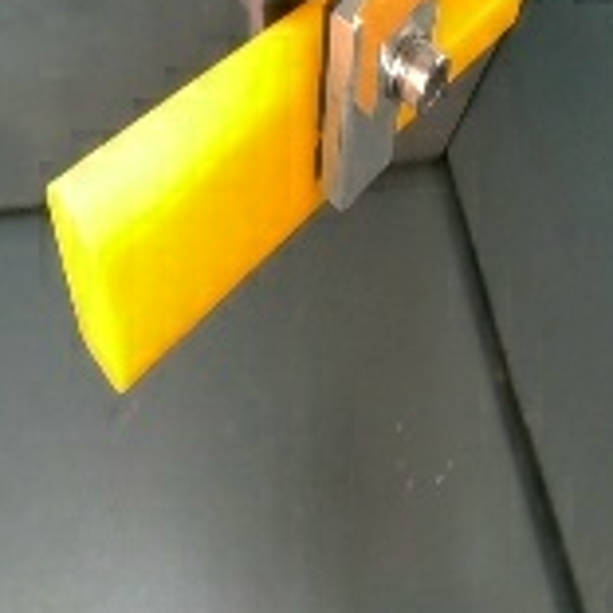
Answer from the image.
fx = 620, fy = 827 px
camera-to-point at (599, 33) distance - 29.5 cm
closer to camera (the point at (449, 277) vs the point at (241, 56)) - the point at (241, 56)
farther of the point at (469, 332) and the point at (273, 587) - the point at (469, 332)
camera range to the point at (583, 406) - 26.4 cm
depth to the point at (587, 390) - 26.4 cm
the point at (241, 56)–the point at (469, 332) distance - 20.9 cm
